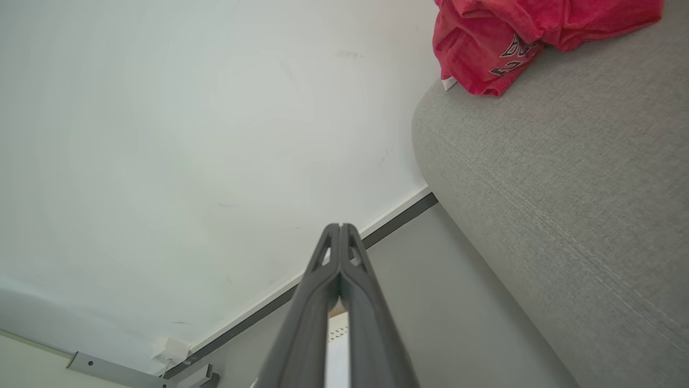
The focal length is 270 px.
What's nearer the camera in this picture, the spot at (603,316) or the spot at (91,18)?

the spot at (603,316)

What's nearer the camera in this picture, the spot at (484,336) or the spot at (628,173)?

the spot at (628,173)

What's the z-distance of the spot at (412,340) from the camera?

about 53.1 centimeters

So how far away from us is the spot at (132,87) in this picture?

about 46.6 centimeters

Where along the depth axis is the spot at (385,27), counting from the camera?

about 46.9 centimeters

